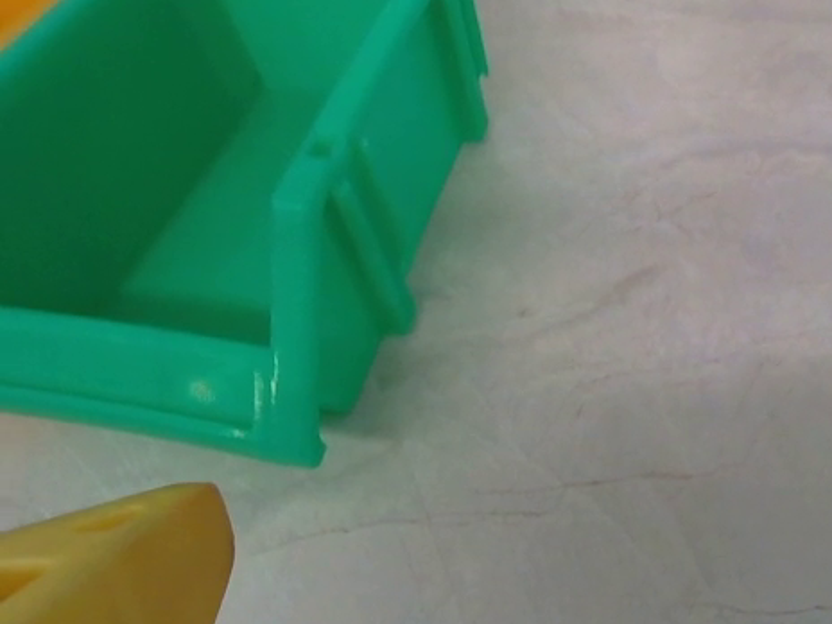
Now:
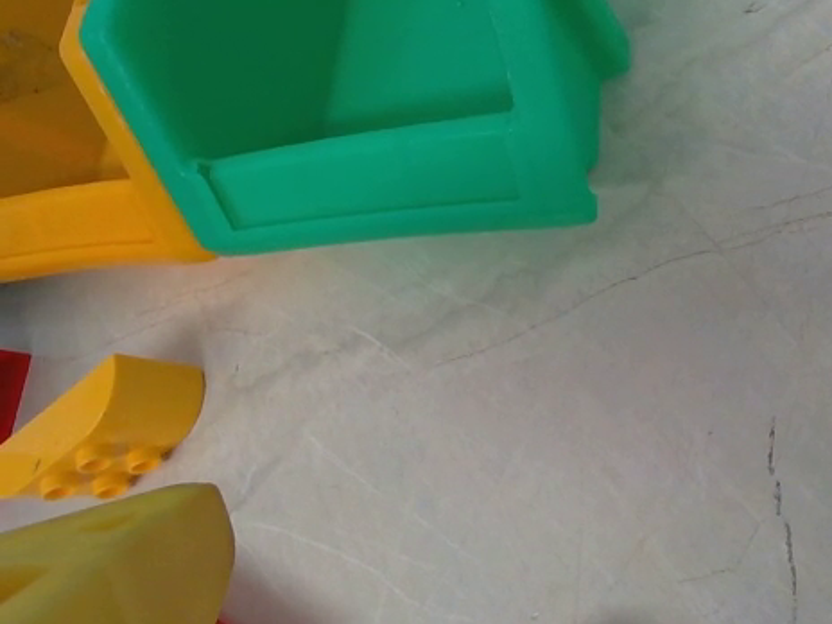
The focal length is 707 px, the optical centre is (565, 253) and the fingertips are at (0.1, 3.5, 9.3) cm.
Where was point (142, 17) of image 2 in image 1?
out of view
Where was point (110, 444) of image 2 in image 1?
out of view
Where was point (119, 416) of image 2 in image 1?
out of view
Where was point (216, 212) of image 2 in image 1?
out of view
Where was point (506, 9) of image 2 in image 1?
[283, 268]
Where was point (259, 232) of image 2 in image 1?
out of view
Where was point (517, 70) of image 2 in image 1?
[279, 319]
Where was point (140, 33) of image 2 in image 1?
out of view
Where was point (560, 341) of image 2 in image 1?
[253, 578]
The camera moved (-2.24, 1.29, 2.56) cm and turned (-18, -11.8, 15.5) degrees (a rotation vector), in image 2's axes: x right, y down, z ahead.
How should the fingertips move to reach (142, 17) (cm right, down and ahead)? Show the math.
In image 1: out of view, so can't triangulate
Estimated depth: about 17.9 cm
Right of the camera: about -10.8 cm
Down from the camera: about -6.1 cm
From the fingertips = (right, down, depth) - fingertips = (-10.8, -6.1, 17.9) - (0.1, 3.5, 9.3) = (-10.9, -9.6, 8.6) cm
Between the fingers? no
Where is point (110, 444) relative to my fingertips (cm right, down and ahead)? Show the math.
In image 1: out of view, so can't triangulate
Estimated depth: about 21.0 cm
Right of the camera: about -13.7 cm
Down from the camera: about 5.7 cm
From the fingertips = (right, down, depth) - fingertips = (-13.7, 5.7, 21.0) - (0.1, 3.5, 9.3) = (-13.8, 2.2, 11.7) cm
Between the fingers? no
